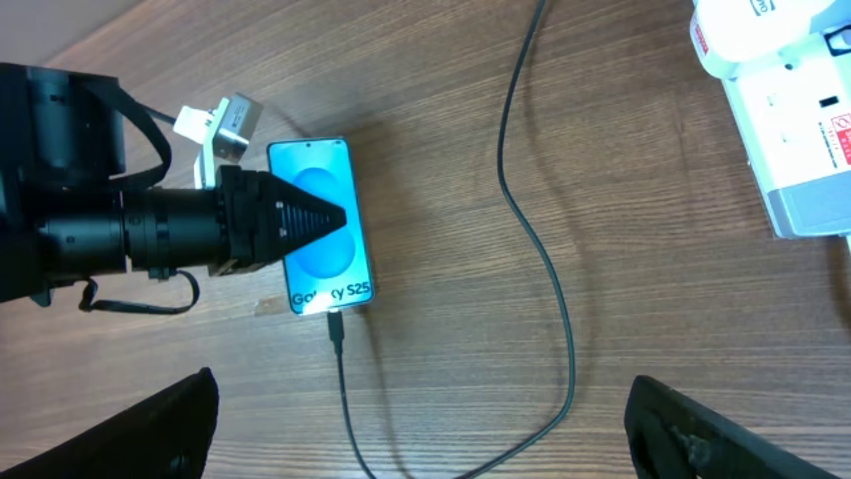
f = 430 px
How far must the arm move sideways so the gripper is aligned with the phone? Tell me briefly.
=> From here, 3.1 in left.
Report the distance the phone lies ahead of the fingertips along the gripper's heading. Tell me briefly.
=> That'd be 9.3 in.
